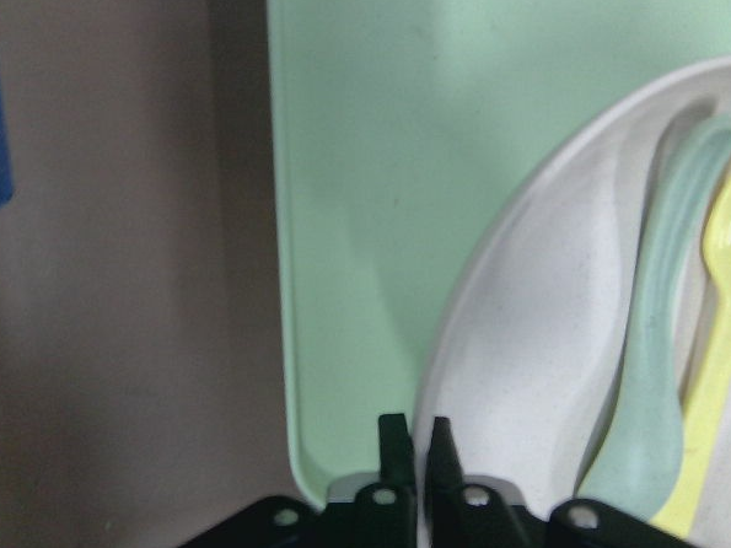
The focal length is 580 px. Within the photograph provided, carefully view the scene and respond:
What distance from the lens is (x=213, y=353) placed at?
8.79 inches

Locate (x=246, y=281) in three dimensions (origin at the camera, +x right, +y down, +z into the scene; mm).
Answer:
(-46, 3, 222)

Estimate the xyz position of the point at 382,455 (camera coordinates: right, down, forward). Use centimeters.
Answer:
(0.4, 4.0, 12.7)

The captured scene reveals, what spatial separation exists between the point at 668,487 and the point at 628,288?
0.237ft

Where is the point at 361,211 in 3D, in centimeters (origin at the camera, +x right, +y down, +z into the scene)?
(-0.2, -2.5, 23.4)

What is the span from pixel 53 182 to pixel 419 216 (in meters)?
0.14

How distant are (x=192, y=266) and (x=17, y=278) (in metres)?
0.06

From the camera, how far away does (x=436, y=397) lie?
0.16 metres

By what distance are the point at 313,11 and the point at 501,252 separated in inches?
4.62

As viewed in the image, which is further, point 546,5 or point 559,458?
point 546,5

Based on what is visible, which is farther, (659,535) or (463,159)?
(463,159)

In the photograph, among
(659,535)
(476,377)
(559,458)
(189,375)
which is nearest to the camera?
(659,535)

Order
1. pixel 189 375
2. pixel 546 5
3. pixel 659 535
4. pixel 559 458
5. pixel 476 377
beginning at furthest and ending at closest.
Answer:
pixel 546 5, pixel 189 375, pixel 559 458, pixel 476 377, pixel 659 535

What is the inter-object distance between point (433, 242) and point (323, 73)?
0.274ft

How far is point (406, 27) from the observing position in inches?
8.82

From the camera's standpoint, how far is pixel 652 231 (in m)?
0.18

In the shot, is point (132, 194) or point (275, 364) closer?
point (132, 194)

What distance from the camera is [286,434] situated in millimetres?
241

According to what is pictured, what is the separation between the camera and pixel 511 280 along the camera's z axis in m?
0.17

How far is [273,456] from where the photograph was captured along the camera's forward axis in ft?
0.79

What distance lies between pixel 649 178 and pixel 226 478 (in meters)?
0.19

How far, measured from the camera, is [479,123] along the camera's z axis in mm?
245

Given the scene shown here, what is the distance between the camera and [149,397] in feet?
0.72
